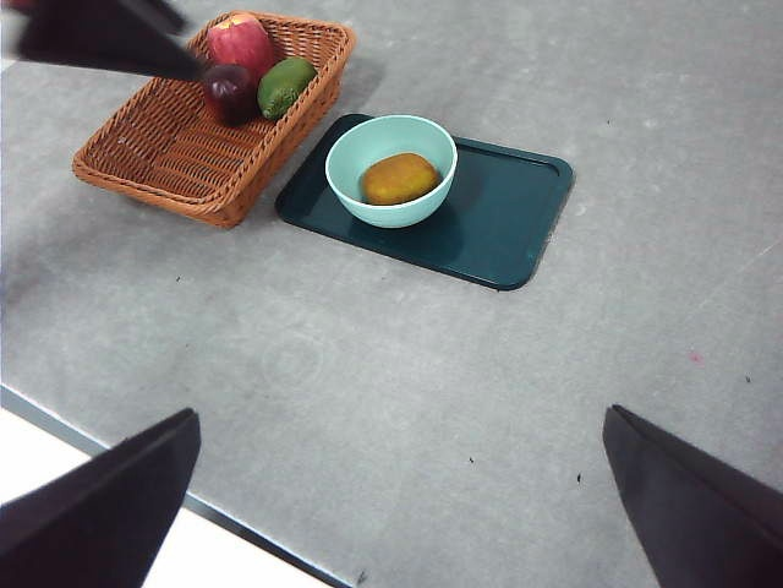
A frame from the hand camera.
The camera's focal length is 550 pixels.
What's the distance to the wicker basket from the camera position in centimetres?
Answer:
61.6 centimetres
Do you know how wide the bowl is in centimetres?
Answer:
12.0 centimetres
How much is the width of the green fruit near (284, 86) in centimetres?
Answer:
4.4 centimetres
